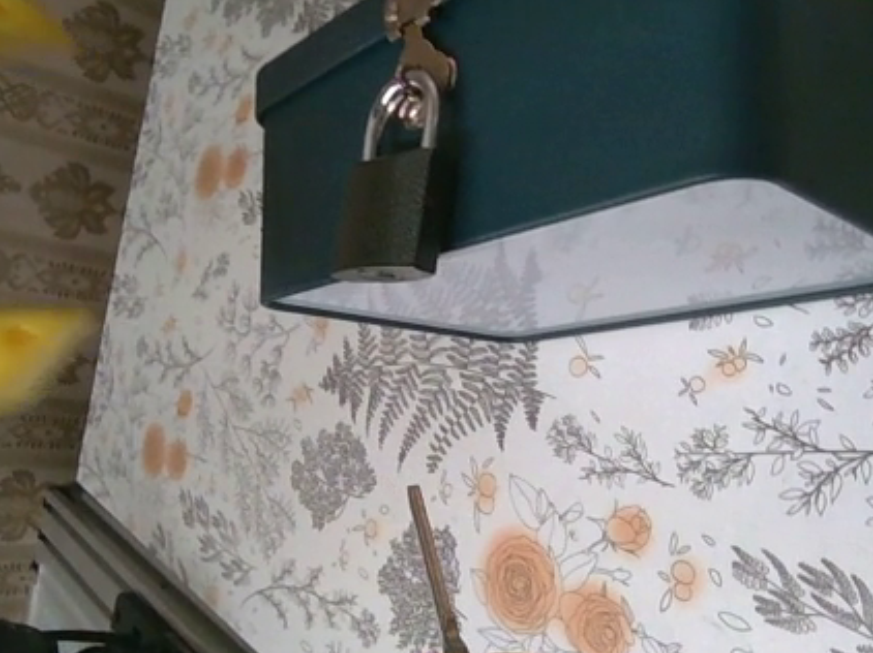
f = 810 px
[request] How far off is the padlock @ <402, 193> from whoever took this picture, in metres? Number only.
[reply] 0.184
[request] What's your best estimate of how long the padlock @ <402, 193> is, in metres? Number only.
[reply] 0.051
